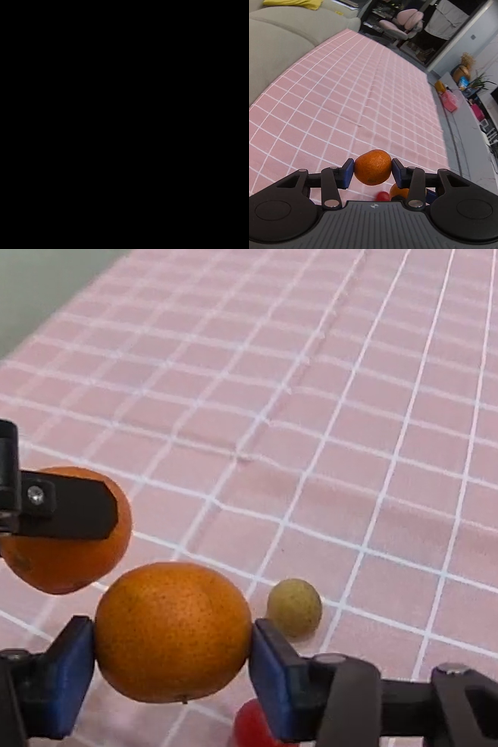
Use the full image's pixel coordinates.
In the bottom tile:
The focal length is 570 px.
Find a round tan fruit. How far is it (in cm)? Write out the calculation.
Pixel: (294, 608)
Endpoints: (272, 587), (317, 628)
Apparent size = √((317 − 272)² + (628 − 587)²) = 61 px
Physical size ≈ 2.9 cm
Distance = focal length × physical size / apparent size = 570 × 2.9 / 61 = 27.1 cm
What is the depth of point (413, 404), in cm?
36.3
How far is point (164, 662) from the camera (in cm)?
12.6
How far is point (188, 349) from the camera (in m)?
0.438
